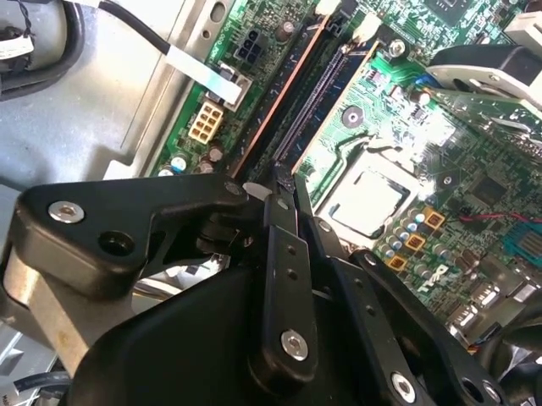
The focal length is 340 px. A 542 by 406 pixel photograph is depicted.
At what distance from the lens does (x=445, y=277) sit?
0.24 m

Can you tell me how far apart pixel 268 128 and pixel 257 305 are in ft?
0.37

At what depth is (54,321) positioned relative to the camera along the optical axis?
0.06 metres

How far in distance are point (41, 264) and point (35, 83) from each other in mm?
144

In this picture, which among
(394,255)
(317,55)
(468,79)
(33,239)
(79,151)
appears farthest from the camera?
(394,255)

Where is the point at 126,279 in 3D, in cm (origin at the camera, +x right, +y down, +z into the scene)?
(-2.9, 1.5, 6.6)

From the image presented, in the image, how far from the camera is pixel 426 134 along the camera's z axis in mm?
190

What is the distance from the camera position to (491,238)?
0.748 ft

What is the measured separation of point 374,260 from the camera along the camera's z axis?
0.392 ft

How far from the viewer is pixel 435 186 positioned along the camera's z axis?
8.07 inches

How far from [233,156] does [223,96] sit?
33 millimetres

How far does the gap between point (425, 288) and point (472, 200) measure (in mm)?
72

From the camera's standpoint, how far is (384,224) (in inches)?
8.16

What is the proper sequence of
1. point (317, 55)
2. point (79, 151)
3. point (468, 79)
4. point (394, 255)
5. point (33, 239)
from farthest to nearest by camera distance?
point (394, 255) > point (79, 151) > point (317, 55) > point (468, 79) > point (33, 239)

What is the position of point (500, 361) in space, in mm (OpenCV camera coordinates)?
(132, 91, 190)

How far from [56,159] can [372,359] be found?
19.5 centimetres

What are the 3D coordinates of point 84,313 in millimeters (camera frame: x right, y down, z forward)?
(-35, 21, 63)

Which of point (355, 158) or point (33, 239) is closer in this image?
point (33, 239)

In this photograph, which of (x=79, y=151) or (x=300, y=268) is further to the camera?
(x=79, y=151)

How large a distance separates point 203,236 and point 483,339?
0.666ft

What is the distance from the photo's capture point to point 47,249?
6.3cm

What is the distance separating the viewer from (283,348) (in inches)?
2.41
